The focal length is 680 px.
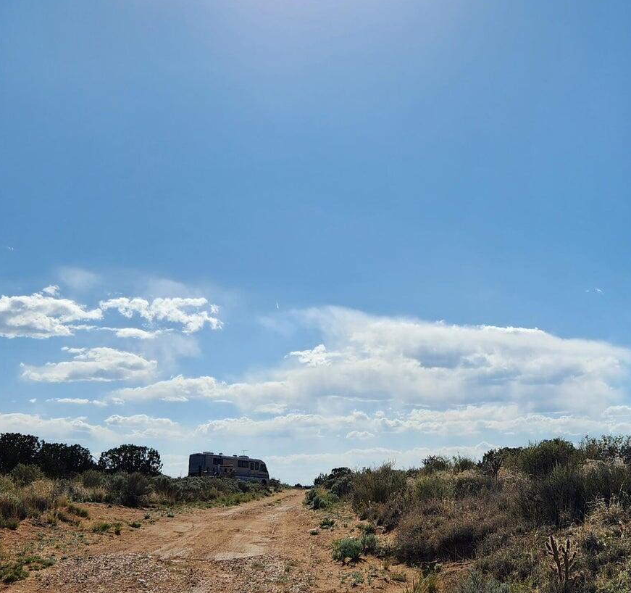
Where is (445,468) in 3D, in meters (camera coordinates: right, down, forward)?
(5.71, 7.46, 28.73)

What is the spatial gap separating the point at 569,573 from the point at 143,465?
49.5 m

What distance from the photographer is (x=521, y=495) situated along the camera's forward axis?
16.5 m

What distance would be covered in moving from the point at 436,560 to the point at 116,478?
980 inches

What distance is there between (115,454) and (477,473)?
1497 inches

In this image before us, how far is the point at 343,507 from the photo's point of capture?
31400 millimetres

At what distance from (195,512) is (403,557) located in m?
16.8

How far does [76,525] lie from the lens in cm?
2368

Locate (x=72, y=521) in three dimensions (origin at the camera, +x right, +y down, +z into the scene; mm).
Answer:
(-8022, 7620, 24090)

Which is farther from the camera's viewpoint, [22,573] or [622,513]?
[22,573]

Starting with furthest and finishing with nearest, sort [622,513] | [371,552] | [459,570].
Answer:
[371,552] → [459,570] → [622,513]

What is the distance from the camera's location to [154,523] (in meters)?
26.2

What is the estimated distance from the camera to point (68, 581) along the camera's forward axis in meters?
15.0

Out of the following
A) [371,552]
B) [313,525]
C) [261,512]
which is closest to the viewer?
[371,552]

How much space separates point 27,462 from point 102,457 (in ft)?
31.1

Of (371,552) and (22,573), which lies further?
(371,552)

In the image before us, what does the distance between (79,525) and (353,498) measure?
1187 centimetres

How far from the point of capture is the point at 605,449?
18258mm

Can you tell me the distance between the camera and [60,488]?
31.0 meters

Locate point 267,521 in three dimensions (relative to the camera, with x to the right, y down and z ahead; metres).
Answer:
(-1.71, 8.81, 26.93)

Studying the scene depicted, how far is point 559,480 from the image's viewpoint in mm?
15763

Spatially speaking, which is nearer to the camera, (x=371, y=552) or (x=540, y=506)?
(x=540, y=506)

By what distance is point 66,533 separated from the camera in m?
21.6
